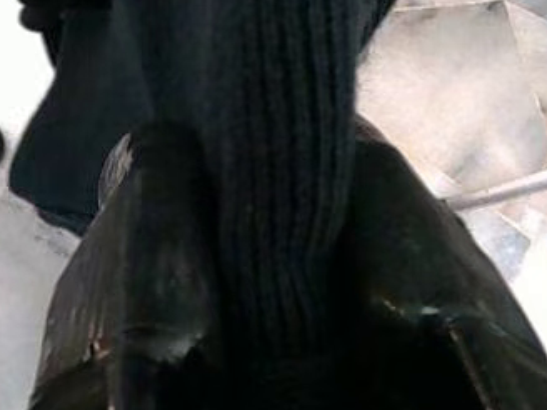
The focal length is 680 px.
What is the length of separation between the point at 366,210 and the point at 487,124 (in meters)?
0.95

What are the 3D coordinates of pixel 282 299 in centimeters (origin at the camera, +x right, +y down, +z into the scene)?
(0.1, 0.9, 6.4)

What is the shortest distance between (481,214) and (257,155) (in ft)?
3.00

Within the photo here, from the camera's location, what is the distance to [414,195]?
0.226 ft

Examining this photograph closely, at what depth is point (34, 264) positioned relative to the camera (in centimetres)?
72.8

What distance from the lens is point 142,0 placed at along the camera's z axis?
4.05 inches

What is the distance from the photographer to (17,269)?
2.363 feet

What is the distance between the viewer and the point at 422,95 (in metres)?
0.95

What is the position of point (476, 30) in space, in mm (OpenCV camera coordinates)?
(292, -255, 1002)

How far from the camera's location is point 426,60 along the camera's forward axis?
0.96m

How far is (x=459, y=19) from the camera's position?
1.00 metres

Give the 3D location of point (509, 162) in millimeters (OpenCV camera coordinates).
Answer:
(322, -60, 963)

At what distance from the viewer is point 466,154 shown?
0.95 m

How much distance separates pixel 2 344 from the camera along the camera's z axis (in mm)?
694

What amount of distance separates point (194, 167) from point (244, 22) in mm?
16

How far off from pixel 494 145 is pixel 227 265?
3.129ft
